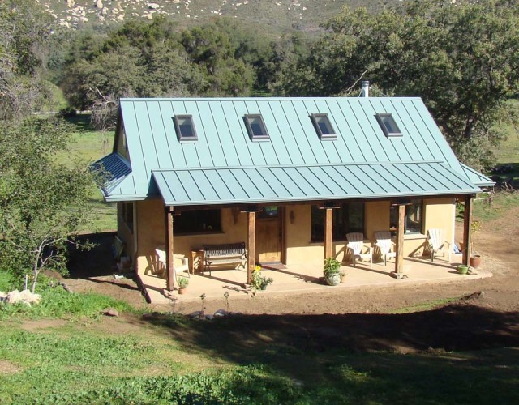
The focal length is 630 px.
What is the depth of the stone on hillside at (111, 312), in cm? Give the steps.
Endpoints: (100, 312), (119, 315)
Physical size ~ 38.1 cm
Apparent size = sqrt((119 - 100)**2 + (315 - 312)**2) = 19 px
Distance = focal length * physical size / apparent size = 630 * 38.1 / 19 = 1263.3 cm
